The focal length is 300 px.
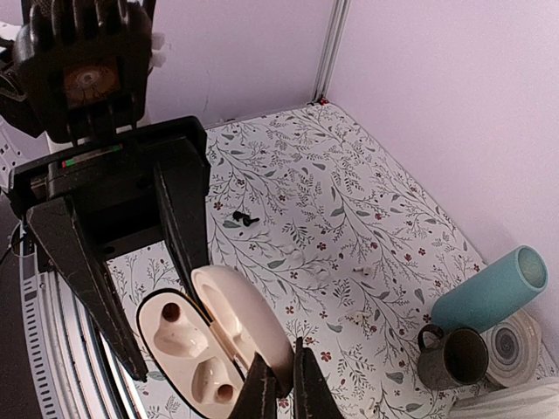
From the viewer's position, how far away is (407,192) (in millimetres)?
652

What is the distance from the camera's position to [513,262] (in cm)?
30.0

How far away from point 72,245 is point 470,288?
47.2 centimetres

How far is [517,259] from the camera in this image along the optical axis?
29.6cm

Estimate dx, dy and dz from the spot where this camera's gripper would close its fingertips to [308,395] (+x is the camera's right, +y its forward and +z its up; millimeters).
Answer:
(6, -29, 5)

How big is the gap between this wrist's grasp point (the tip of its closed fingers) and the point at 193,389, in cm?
3.3

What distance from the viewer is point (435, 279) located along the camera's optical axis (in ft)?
1.689

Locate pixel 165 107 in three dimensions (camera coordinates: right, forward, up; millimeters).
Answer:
(-282, 666, 244)

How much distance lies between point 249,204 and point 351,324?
288 millimetres

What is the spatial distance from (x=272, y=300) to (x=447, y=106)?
0.519 meters

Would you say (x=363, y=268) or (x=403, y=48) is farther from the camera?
(x=403, y=48)

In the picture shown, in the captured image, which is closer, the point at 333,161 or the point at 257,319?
the point at 257,319

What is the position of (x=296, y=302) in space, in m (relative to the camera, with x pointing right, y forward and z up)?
(0.025, 0.459, -0.151)

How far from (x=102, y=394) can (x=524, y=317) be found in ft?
2.596

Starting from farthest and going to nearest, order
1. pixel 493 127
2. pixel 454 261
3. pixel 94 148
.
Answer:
1. pixel 454 261
2. pixel 493 127
3. pixel 94 148

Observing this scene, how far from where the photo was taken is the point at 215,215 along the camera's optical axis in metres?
0.543

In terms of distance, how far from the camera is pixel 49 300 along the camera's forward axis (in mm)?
380

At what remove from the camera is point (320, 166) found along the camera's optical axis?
2.174 feet

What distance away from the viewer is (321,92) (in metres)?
0.871

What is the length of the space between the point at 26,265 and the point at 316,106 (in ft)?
2.682

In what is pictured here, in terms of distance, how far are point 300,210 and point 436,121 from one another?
1.185 feet

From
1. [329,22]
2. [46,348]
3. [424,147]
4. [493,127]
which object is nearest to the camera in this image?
[46,348]

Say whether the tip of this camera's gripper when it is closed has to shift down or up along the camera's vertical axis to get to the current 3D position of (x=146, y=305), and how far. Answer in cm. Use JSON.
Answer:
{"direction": "up", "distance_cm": 2.1}

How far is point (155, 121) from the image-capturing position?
0.678 m

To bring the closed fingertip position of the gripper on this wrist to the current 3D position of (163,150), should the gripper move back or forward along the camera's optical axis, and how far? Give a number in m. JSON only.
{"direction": "forward", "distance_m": 0.036}

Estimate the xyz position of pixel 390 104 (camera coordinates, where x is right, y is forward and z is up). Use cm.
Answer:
(27.2, 67.4, 25.5)

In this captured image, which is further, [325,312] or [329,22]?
[329,22]
